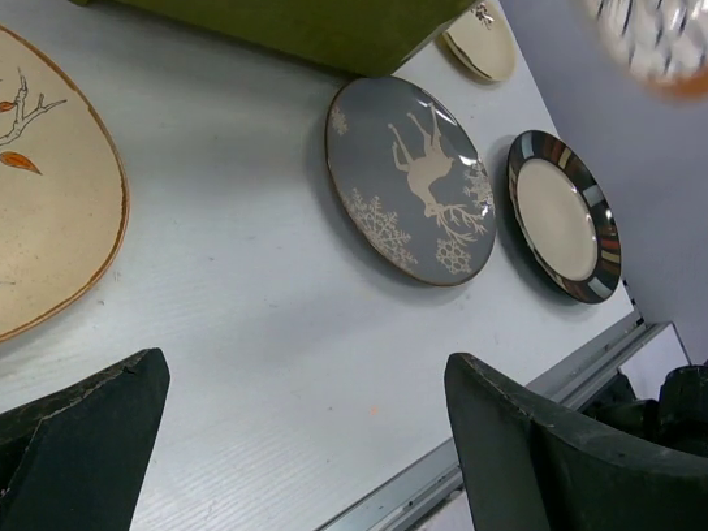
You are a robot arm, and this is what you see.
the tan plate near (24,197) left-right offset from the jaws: left: 7 in
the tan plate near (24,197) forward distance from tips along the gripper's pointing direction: 6 in
